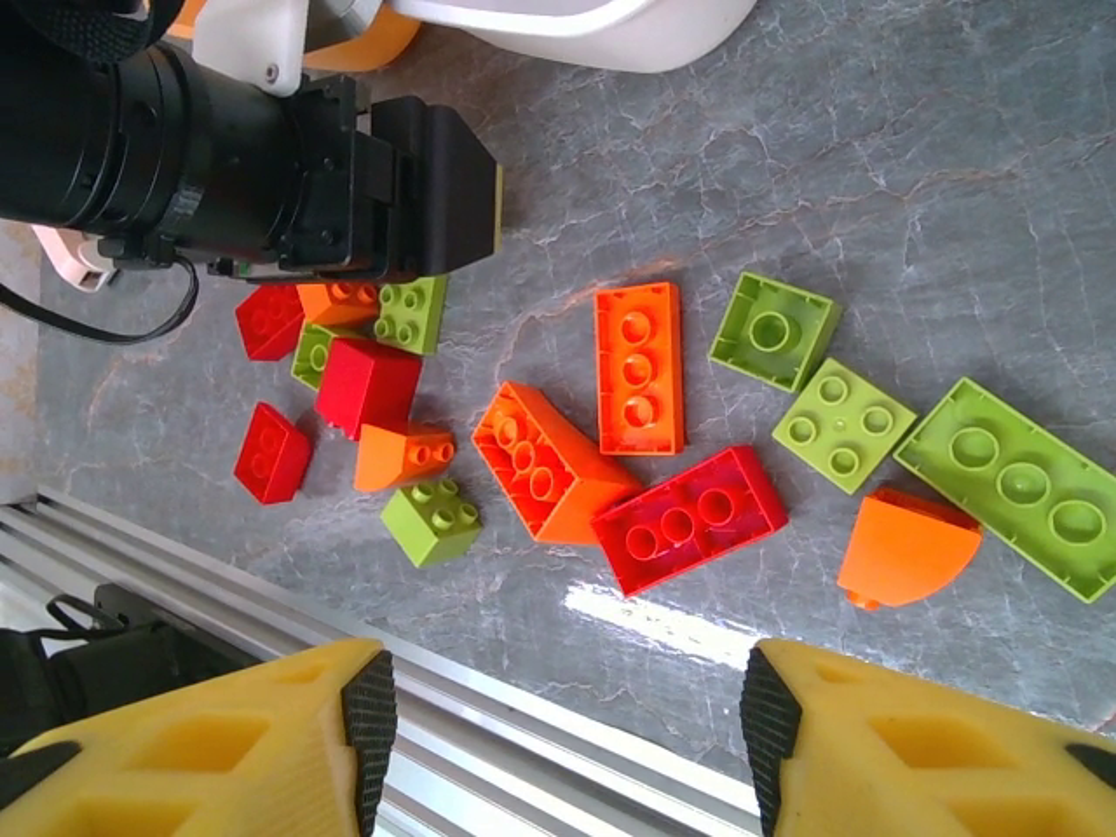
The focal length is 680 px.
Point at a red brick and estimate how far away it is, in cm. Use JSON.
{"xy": [689, 520], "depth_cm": 24.5}
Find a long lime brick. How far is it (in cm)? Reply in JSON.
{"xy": [1029, 485], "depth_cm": 19.5}
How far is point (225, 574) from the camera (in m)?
0.427
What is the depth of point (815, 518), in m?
0.237
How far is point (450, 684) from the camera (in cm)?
33.1
